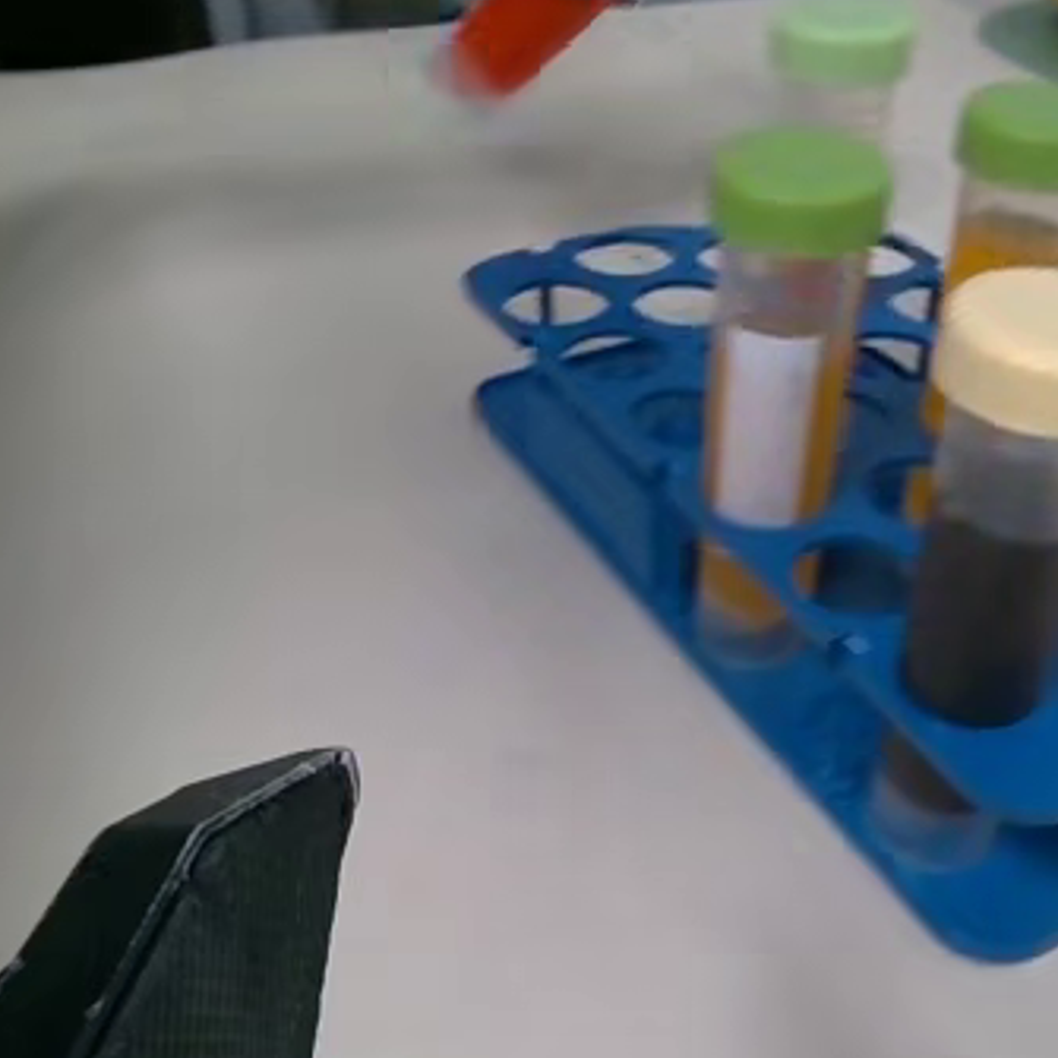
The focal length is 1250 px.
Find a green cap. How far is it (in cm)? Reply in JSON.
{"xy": [800, 194], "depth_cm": 22.3}
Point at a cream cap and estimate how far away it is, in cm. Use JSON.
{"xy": [1046, 352], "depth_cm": 18.2}
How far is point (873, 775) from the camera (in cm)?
25.9
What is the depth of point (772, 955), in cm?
24.5
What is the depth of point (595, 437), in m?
0.306
